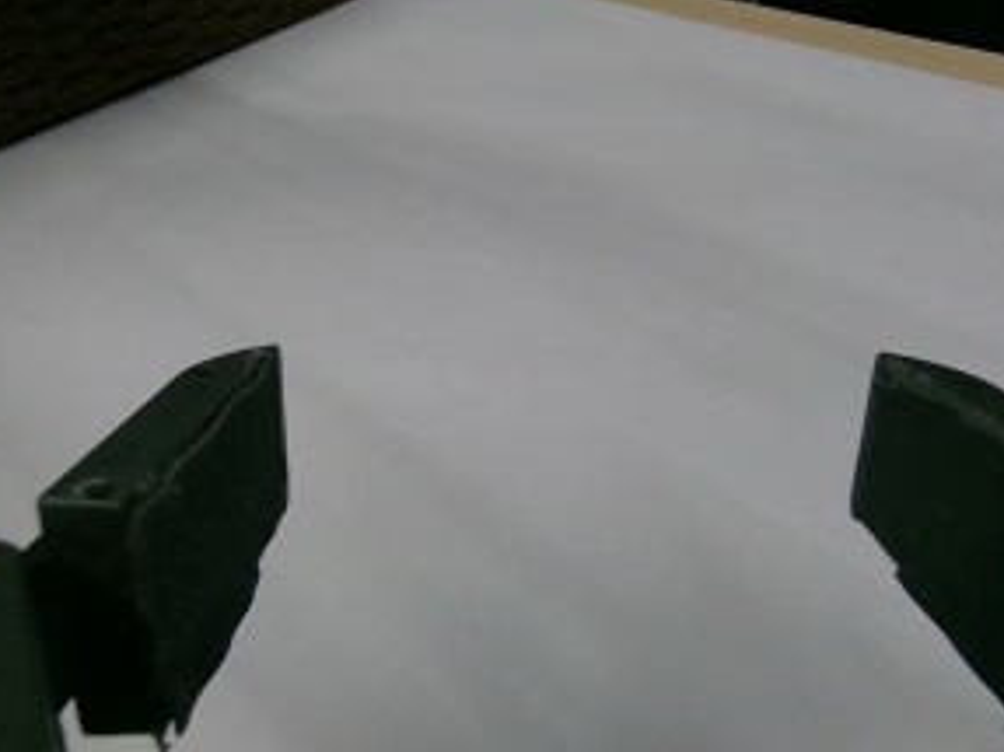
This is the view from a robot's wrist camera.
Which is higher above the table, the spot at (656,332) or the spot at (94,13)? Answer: spot at (94,13)
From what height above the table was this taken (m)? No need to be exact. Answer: 0.18
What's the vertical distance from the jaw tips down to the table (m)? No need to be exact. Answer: 0.10
